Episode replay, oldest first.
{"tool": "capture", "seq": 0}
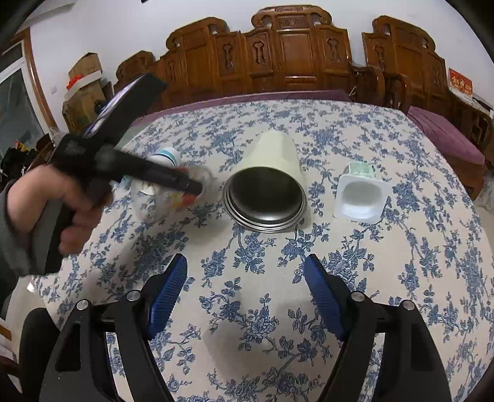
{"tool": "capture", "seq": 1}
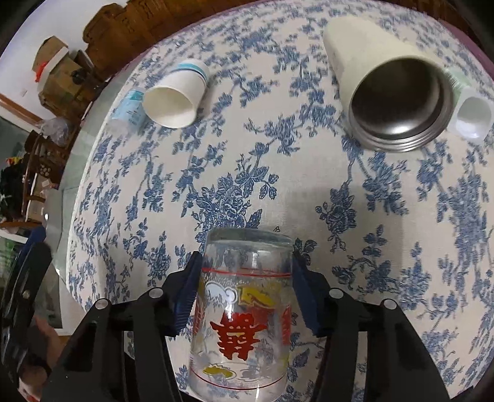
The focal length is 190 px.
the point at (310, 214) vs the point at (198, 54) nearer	point at (310, 214)
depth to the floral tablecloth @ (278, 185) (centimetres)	15.5
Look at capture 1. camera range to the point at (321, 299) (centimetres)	7.1
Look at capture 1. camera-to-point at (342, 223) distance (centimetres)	12.7
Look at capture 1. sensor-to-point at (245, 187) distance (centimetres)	16.5
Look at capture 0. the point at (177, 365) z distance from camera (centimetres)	12.8
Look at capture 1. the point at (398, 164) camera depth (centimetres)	11.9
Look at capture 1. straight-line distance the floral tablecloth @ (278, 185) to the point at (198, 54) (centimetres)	34.1
